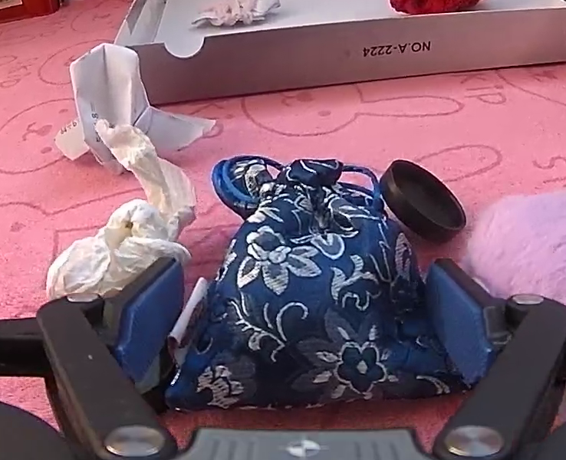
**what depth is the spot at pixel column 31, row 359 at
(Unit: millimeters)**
93 millimeters

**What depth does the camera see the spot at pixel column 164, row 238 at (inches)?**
6.2 inches

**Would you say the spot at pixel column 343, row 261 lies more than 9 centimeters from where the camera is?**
Yes

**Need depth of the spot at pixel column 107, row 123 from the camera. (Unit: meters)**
0.232 meters

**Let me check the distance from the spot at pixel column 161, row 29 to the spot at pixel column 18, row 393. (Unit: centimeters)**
30.4 centimeters

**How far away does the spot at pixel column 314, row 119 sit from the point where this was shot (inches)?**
10.6 inches

